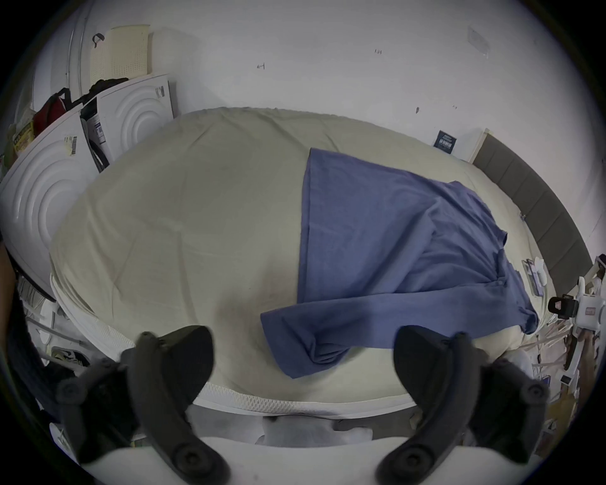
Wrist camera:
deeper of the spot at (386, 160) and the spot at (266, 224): the spot at (386, 160)
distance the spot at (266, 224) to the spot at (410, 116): 121 centimetres
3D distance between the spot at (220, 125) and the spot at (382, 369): 82 centimetres
